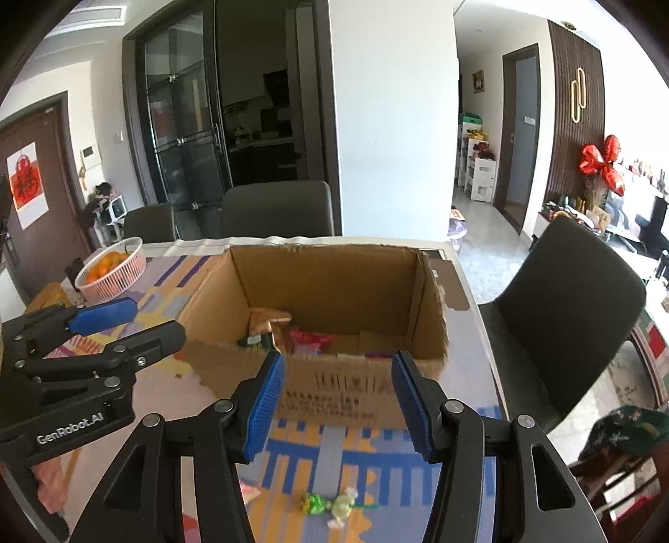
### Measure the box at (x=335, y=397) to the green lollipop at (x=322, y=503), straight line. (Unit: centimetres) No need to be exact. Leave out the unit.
12

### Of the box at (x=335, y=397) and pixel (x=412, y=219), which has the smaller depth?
box at (x=335, y=397)

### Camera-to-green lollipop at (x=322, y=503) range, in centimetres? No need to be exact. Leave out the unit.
18

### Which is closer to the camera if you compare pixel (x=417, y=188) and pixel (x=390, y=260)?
pixel (x=390, y=260)

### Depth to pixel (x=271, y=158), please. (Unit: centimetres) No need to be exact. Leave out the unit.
305

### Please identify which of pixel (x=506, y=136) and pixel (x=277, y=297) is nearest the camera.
pixel (x=277, y=297)

